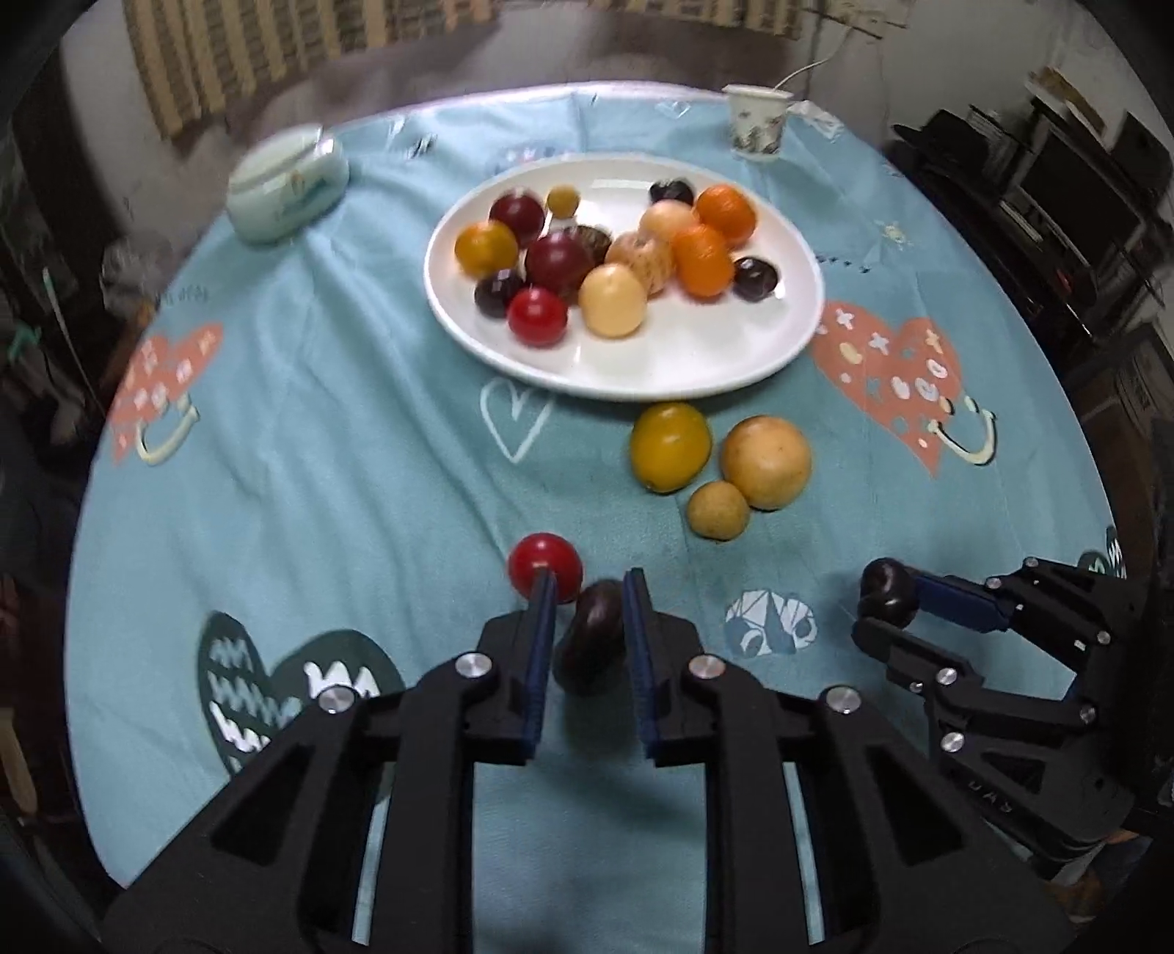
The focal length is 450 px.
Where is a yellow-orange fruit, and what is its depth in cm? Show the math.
Pixel: (670, 445)
Edge pixels: (671, 402), (671, 493)
Span in the image = 493 - 402 = 91 px
Actual span: about 4.1 cm
Depth = focal length * actual span / span in the image = 450 * 4.1 / 91 = 20.3 cm
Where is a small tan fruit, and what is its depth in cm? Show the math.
Pixel: (717, 508)
Edge pixels: (705, 538), (732, 484)
Span in the image = sqrt((732 - 705)^2 + (538 - 484)^2) = 60 px
Actual span: about 2.7 cm
Depth = focal length * actual span / span in the image = 450 * 2.7 / 60 = 20.2 cm
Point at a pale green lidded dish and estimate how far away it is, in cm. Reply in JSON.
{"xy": [288, 184], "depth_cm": 28.1}
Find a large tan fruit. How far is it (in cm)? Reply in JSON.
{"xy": [765, 461], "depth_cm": 19.5}
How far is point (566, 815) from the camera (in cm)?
14.7
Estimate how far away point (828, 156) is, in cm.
39.9
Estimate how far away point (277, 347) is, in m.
0.258
